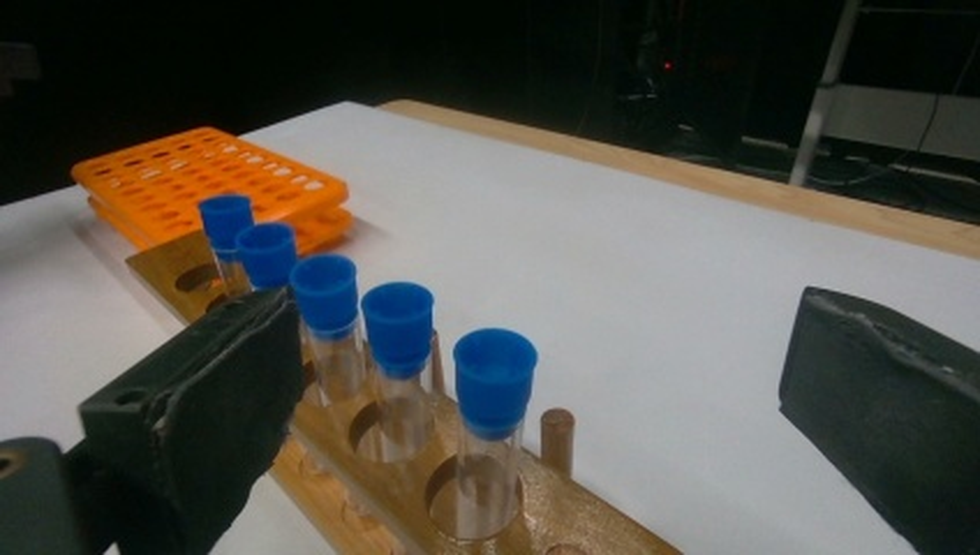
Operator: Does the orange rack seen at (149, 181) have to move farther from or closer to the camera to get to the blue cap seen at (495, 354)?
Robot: closer
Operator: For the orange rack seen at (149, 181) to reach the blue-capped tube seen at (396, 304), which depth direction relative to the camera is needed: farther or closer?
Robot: closer
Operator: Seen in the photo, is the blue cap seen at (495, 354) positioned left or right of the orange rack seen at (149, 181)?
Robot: right
